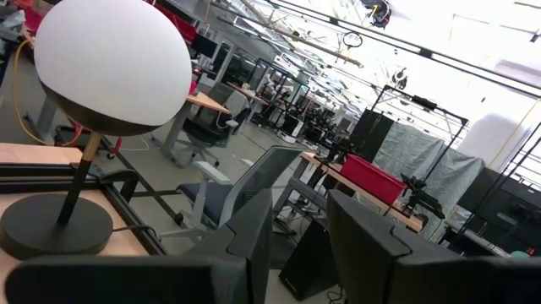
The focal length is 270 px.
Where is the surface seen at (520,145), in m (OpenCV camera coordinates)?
(3.218, -0.104, 3.481)

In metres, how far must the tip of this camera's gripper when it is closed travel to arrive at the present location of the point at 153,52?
0.332

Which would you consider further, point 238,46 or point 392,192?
point 238,46

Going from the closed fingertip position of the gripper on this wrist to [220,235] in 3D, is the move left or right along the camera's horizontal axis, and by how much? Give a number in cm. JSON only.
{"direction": "left", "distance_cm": 2.3}

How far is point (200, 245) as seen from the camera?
62mm

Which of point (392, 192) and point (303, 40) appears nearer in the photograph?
point (392, 192)

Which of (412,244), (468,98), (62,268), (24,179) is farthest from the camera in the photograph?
(468,98)

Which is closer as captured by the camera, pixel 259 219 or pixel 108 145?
pixel 259 219

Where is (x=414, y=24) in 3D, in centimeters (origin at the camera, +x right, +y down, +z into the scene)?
(211.0, -191.7, 397.9)

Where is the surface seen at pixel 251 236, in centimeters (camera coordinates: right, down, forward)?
(-0.5, 2.0, 6.6)

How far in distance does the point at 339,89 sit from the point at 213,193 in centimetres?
411.0

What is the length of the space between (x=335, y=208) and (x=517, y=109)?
4.834 m

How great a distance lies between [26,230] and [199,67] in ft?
15.749

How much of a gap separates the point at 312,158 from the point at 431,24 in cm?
294.9

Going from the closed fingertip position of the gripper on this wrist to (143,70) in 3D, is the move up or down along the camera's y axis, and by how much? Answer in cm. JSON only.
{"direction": "up", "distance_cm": 12.7}

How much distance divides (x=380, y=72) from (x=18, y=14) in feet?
15.699

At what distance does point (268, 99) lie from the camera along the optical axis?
5.430 meters

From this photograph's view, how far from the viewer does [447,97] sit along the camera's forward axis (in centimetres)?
420.0

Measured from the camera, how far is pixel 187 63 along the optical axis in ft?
1.310

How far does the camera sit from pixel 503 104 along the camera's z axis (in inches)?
146.27

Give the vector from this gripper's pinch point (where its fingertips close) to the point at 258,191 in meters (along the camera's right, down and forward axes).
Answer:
(-0.097, 0.222, 1.634)

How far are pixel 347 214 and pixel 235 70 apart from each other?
5515 millimetres

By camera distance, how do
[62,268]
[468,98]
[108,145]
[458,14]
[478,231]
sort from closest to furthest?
[62,268], [478,231], [108,145], [458,14], [468,98]

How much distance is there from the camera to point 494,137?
368.9 centimetres

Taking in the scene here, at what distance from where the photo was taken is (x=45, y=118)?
2168mm

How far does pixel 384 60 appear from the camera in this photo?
15.780 ft

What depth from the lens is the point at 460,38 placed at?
3.765m
